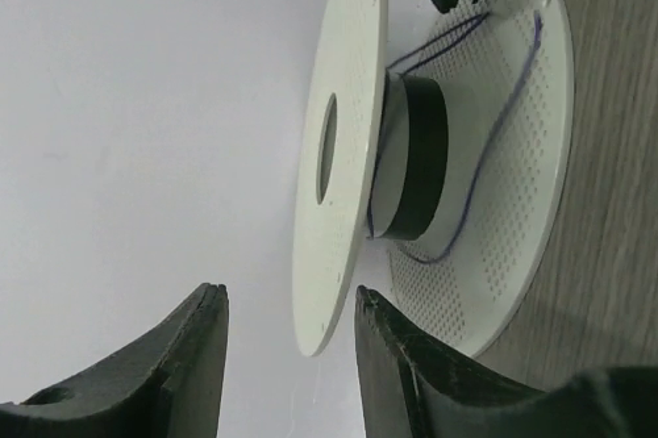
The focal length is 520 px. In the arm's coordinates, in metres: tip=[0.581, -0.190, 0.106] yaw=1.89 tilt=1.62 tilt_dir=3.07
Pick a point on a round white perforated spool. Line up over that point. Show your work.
Round white perforated spool: pixel (462, 299)
Where the gripper would land: (559, 325)
Gap right in the image: about -0.033 m
Gap up in the image: about 0.062 m
Image right, in the arm's axes = (cos(yaw), sin(yaw)) = (cos(1.89), sin(1.89)) = (-0.314, 0.949)
Image up, in the arm's axes = (-sin(yaw), cos(yaw)) = (-0.949, -0.314)
Move = gap right * image right + gap up * image up = -0.033 * (-0.314, 0.949) + 0.062 * (-0.949, -0.314) = (-0.048, -0.051) m
Goal = tip + move = (0.581, -0.190) + (-0.048, -0.051) = (0.533, -0.241) m
Distance to move = sqrt((-0.048)^2 + (-0.051)^2) = 0.070 m
Already lined up (within 0.02 m)? 0.070 >= 0.02, so no
